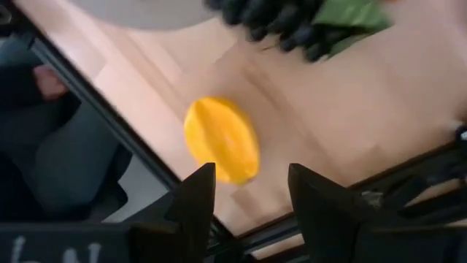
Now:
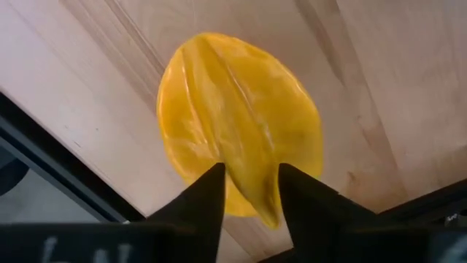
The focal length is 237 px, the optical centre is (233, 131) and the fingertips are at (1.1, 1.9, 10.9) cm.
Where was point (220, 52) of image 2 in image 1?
[206, 106]
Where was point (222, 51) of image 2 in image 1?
[207, 106]
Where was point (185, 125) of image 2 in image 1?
[195, 135]
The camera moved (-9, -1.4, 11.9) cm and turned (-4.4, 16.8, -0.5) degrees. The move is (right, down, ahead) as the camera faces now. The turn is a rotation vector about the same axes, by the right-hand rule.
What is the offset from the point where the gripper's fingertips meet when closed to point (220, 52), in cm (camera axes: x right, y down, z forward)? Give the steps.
Same point in image 1: (206, 106)
Lens distortion: small
With the camera's turn undone = (206, 106) rotated by (4.4, -16.8, 0.5) degrees = (130, 84)
Parallax in x = 130 - 220 = -90 px
Pixels from centre = 130 - 233 = -103 px
Depth = (focal length · move right - pixels from centre · move ahead) / parallax = (237 · (-9) - (-103) · 11.9) / (-90) = (-2133 - (-1225.7)) / (-90) = -907.3 / (-90) = 10.1 cm
Right of the camera = (x - centre x) · depth / focal length = (220 - 233) · 10.1 / 237 = -0.6 cm
Down from the camera = (y - centre y) · depth / focal length = (52 - 131) · 10.1 / 237 = -3.4 cm
From the fingertips = (right, down, depth) - fingertips = (-0.6, -3.4, 10.1) - (1.1, 1.9, 10.9) = (-1.7, -5.3, -0.8) cm
Between the fingers? no
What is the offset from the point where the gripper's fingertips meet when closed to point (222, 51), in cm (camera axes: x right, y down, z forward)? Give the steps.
Same point in image 1: (207, 106)
Lens distortion: small
With the camera's turn undone = (207, 106) rotated by (4.4, -16.8, 0.5) degrees = (132, 84)
Parallax in x = 132 - 222 = -90 px
Pixels from centre = 132 - 233 = -101 px
Depth = (focal length · move right - pixels from centre · move ahead) / parallax = (237 · (-9) - (-101) · 11.9) / (-90) = (-2133 - (-1201.9)) / (-90) = -931.1 / (-90) = 10.3 cm
Right of the camera = (x - centre x) · depth / focal length = (222 - 233) · 10.3 / 237 = -0.5 cm
Down from the camera = (y - centre y) · depth / focal length = (51 - 131) · 10.3 / 237 = -3.5 cm
From the fingertips = (right, down, depth) - fingertips = (-0.5, -3.5, 10.3) - (1.1, 1.9, 10.9) = (-1.6, -5.4, -0.6) cm
Between the fingers? no
